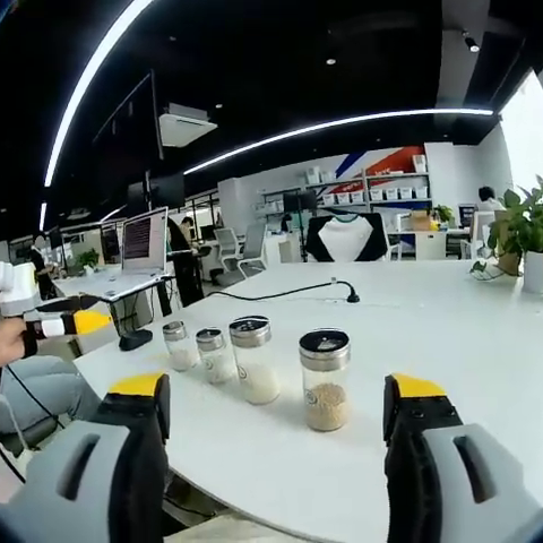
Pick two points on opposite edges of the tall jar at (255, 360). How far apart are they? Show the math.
True size ≈ 4.6 cm
Edge pixels: (236, 364), (271, 357)
Size in pixels = √((271 − 236)² + (364 − 357)²) = 36 px
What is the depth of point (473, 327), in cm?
36.7
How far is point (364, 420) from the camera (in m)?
0.239
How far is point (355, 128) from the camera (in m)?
4.077
